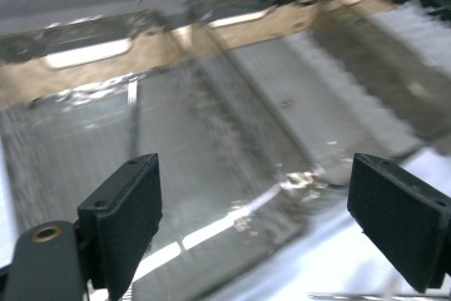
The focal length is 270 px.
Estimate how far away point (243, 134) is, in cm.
21.1
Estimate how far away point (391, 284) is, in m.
0.232
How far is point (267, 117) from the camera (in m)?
0.233
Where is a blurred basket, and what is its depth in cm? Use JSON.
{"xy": [82, 57], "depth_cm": 28.0}
